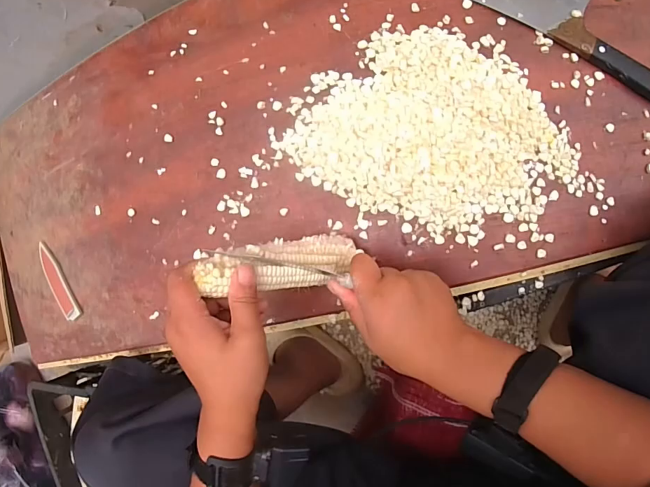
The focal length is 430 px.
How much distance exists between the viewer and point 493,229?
1.275 feet

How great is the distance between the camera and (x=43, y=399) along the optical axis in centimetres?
62.2

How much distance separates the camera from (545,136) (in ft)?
1.19

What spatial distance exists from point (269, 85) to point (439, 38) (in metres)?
0.18

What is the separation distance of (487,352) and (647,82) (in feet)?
1.04

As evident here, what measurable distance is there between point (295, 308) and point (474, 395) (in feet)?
0.69

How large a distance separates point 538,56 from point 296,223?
0.30 meters

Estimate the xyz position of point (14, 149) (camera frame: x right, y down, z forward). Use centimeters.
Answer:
(-46.1, -15.3, 51.1)

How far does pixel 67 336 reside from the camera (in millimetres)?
522

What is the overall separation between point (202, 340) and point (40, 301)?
1.361 ft

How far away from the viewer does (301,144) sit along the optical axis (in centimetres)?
41.8

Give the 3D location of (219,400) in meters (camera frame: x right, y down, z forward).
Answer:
(-0.076, 0.115, 0.293)

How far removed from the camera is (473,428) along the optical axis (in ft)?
1.02

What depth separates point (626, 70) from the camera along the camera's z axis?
0.32 m

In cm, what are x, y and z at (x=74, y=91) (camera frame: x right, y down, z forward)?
(-32.8, -21.2, 47.8)

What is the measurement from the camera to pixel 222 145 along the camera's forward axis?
439 mm

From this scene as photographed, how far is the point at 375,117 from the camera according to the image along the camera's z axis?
0.39m

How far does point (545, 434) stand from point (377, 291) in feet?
0.56
